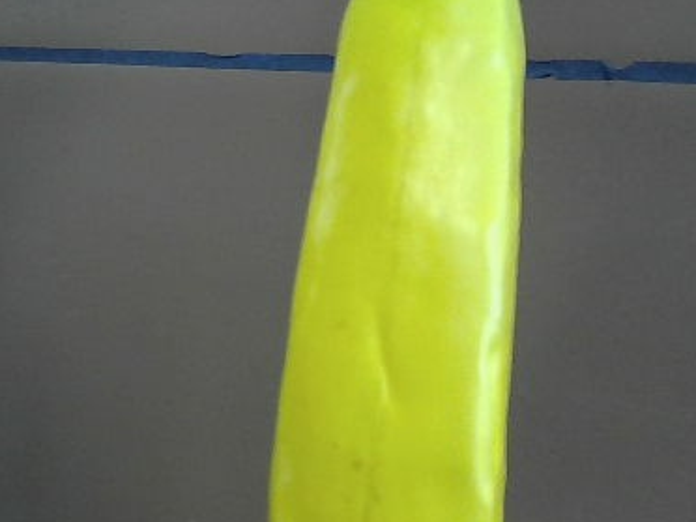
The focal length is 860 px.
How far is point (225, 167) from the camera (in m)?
0.520
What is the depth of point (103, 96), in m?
0.568
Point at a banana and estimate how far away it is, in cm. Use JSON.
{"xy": [390, 464], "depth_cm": 12.5}
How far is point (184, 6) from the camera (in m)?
0.545
